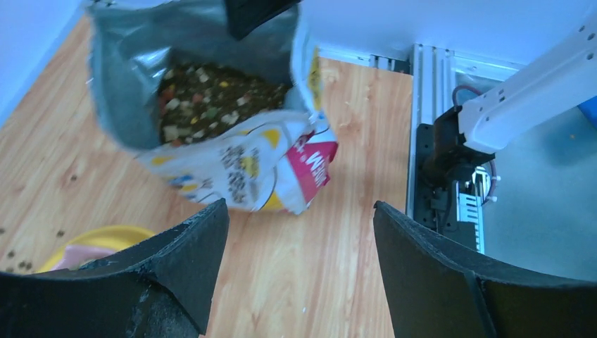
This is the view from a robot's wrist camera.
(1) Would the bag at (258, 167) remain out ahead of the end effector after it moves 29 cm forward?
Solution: No
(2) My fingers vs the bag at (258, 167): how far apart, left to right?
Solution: 4.7 cm to the left
